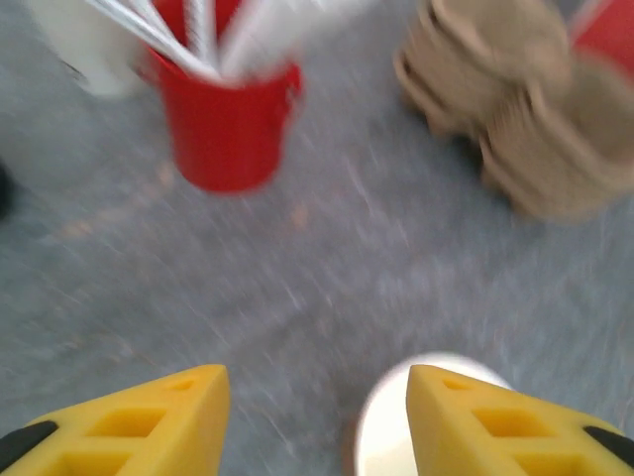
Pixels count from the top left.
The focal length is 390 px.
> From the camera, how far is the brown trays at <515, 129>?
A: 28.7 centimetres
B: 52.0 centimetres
A
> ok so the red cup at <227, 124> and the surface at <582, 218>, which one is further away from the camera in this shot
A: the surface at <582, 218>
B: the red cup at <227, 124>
A
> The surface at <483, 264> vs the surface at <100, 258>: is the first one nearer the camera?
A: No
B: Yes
A
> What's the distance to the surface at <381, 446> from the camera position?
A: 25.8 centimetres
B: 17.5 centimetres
B
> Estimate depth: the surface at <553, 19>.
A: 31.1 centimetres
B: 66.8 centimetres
A
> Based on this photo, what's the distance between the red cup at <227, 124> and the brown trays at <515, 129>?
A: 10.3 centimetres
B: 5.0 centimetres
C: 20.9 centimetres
C
